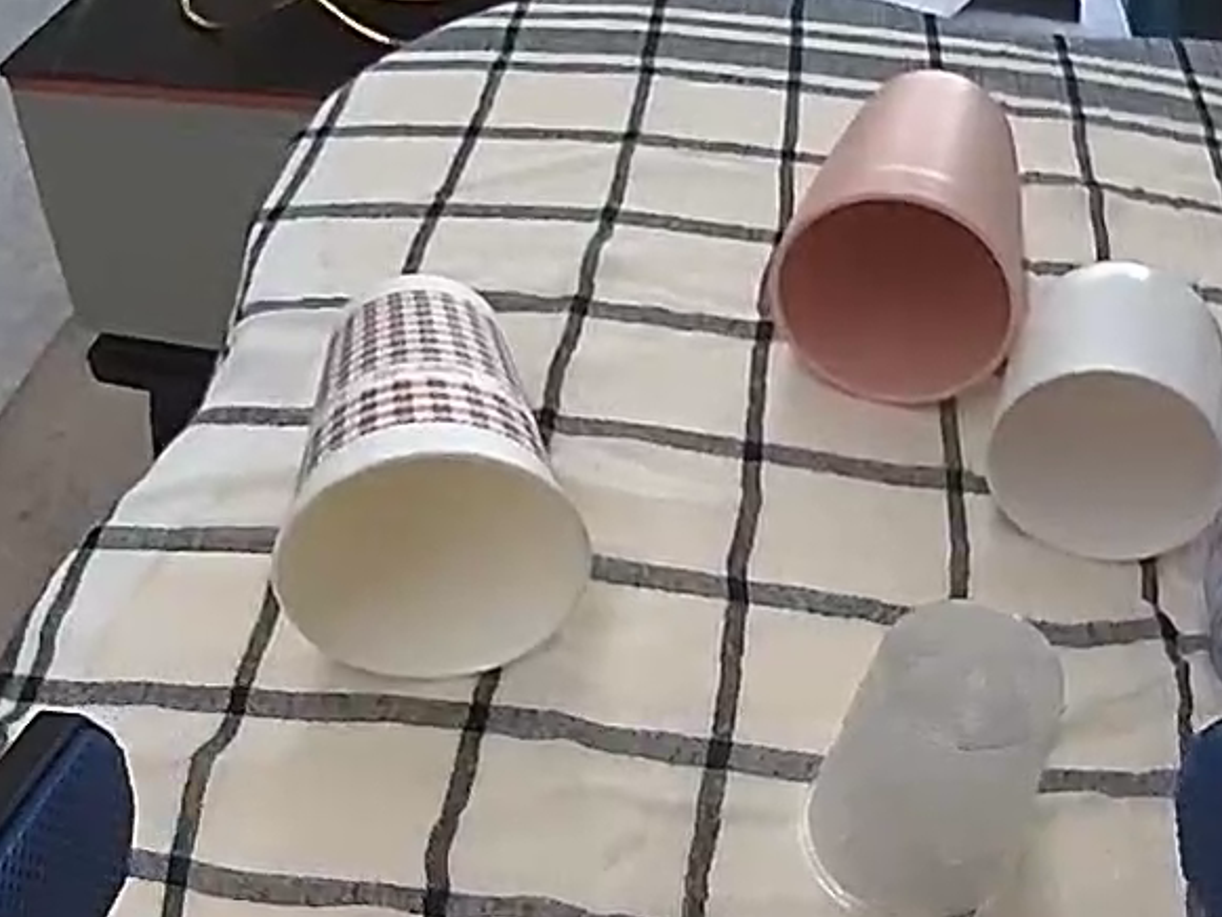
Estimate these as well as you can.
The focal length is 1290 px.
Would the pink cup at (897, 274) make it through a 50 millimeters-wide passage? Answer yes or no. no
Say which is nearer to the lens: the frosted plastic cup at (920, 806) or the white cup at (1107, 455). the frosted plastic cup
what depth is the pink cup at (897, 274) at 37.8 centimeters
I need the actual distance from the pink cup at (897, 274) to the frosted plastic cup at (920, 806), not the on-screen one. 17.6 centimeters
